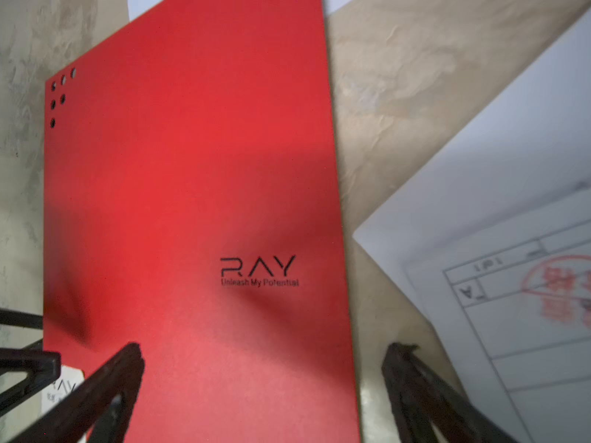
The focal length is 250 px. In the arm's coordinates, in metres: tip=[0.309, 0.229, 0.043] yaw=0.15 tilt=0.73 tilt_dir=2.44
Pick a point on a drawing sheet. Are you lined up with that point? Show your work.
Drawing sheet: pixel (520, 291)
Spot straight below the gripper: (288, 339)
Error right in the image ~ 0.081 m
Error up in the image ~ 0.027 m
Image right, in the arm's axes = (cos(yaw), sin(yaw)) = (cos(0.15), sin(0.15)) = (0.989, 0.149)
Image up, in the arm's axes = (-sin(yaw), cos(yaw)) = (-0.149, 0.989)
Move = error right * image right + error up * image up = 0.081 * (0.989, 0.149) + 0.027 * (-0.149, 0.989) = (0.076, 0.039) m
Goal = tip + move = (0.309, 0.229) + (0.076, 0.039) = (0.385, 0.268) m
Distance to move = sqrt(0.076**2 + 0.039**2) = 0.085 m
Lined up (within 0.02 m)? 0.085 >= 0.02, so no
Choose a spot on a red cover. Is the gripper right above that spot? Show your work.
Red cover: pixel (190, 171)
Spot straight below the gripper: (288, 339)
Error right in the image ~ -0.059 m
Error up in the image ~ 0.080 m
Image right, in the arm's axes = (cos(yaw), sin(yaw)) = (cos(0.15), sin(0.15)) = (0.989, 0.149)
Image up, in the arm's axes = (-sin(yaw), cos(yaw)) = (-0.149, 0.989)
Move = error right * image right + error up * image up = -0.059 * (0.989, 0.149) + 0.080 * (-0.149, 0.989) = (-0.070, 0.070) m
Goal = tip + move = (0.309, 0.229) + (-0.070, 0.070) = (0.239, 0.299) m
Distance to move = sqrt((-0.070)**2 + 0.070**2) = 0.099 m
Lined up (within 0.02 m)? 0.099 >= 0.02, so no
